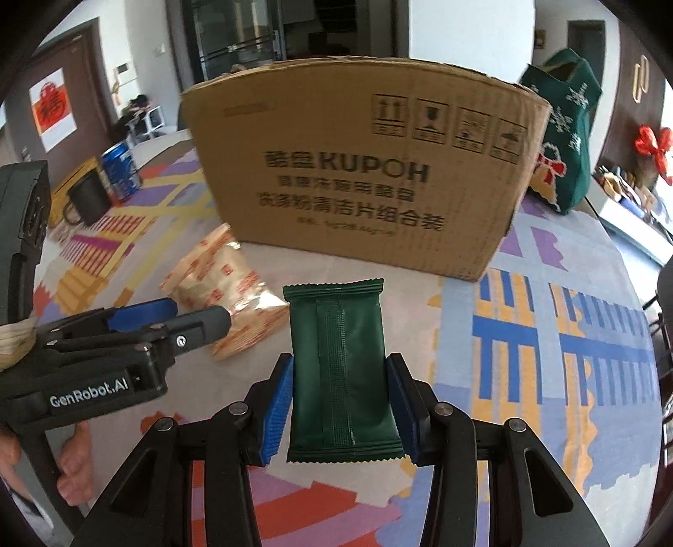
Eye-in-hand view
| depth reading for point 554,318 (cm) | 16.4 |
| Euclidean point 385,492–point 554,318 (cm) | 18.9 |
| deeper of point 202,141 and point 385,492 | point 202,141 |
| camera proximity point 242,264 vs point 277,86 | point 277,86 |
| closer: point 308,330 or point 235,197 | point 308,330 |
